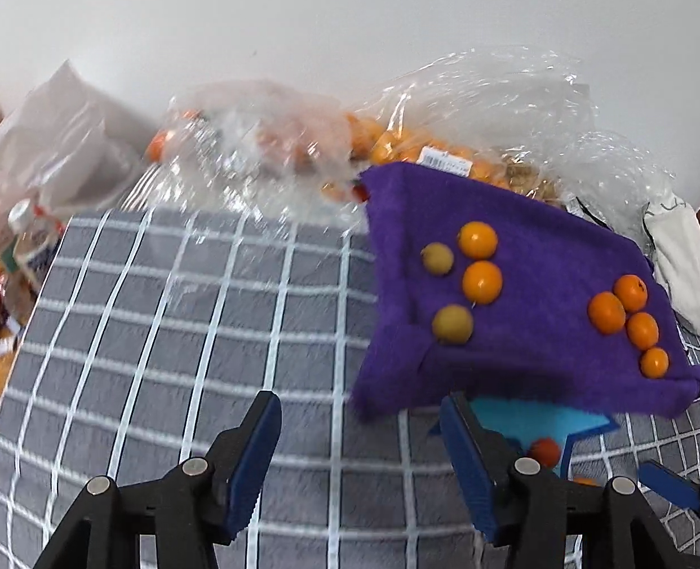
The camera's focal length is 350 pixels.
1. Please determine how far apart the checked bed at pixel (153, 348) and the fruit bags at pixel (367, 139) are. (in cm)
30.3
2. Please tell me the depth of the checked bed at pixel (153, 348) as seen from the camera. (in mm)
199
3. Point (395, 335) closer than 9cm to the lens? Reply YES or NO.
NO
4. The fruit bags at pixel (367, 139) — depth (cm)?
36.8
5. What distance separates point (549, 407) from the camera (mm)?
213
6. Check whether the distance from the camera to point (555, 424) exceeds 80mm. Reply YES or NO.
YES
